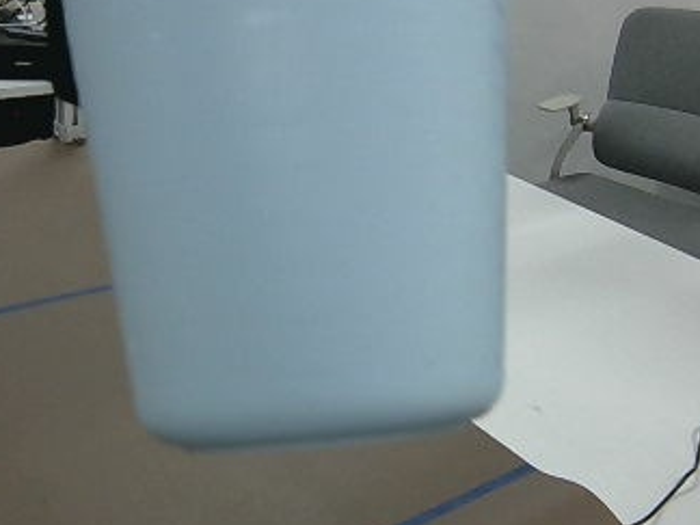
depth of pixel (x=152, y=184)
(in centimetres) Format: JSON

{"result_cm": 14.6}

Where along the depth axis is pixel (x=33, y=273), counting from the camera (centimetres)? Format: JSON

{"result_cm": 94.5}

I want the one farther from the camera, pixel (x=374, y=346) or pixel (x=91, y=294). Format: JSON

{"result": "pixel (x=91, y=294)"}

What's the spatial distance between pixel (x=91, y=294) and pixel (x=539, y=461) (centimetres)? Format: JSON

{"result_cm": 44.3}

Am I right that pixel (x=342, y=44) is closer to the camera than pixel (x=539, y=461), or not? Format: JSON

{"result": true}

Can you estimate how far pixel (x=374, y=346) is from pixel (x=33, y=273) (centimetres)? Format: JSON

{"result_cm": 85.6}

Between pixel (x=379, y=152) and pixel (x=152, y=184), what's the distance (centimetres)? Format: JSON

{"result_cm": 3.4}

